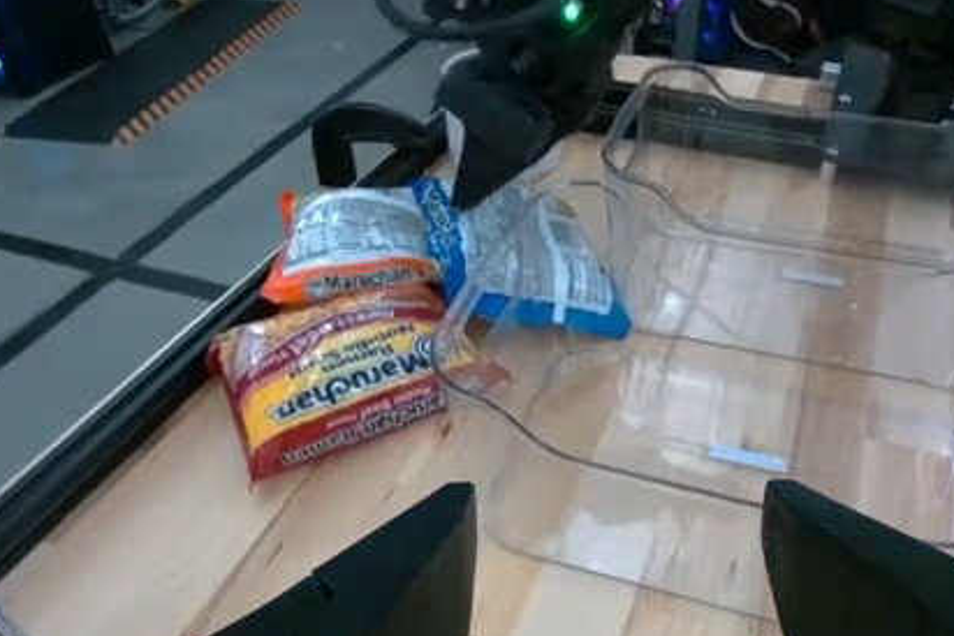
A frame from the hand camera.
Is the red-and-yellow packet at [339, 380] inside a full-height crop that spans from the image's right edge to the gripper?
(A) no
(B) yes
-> A
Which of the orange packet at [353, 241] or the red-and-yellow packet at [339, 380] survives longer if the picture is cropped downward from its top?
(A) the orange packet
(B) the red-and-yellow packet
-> B
